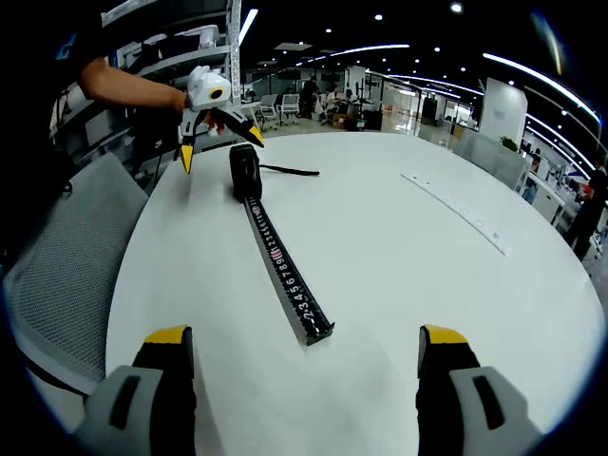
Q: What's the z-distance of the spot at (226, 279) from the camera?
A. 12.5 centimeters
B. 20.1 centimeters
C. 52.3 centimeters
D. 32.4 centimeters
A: B
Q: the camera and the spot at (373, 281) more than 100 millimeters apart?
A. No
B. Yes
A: B
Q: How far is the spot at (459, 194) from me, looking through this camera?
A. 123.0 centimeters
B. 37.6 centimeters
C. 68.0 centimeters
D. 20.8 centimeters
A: B
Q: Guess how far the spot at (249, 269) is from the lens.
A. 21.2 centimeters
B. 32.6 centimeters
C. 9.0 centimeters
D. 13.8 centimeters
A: A
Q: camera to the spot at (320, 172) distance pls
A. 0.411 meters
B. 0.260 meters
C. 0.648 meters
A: A
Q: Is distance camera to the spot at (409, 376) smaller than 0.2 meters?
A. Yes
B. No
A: A
